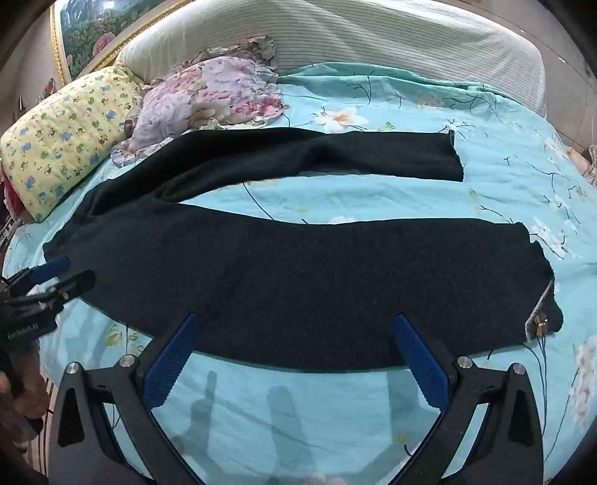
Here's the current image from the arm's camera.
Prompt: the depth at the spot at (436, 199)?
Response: Close to 190 millimeters.

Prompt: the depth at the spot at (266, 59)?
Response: Close to 431 millimeters.

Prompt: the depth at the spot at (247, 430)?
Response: Close to 106 millimeters.

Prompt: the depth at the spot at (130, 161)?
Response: Close to 430 millimeters.

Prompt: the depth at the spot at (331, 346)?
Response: Close to 130 millimeters.

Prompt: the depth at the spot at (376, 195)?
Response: Close to 211 millimeters.

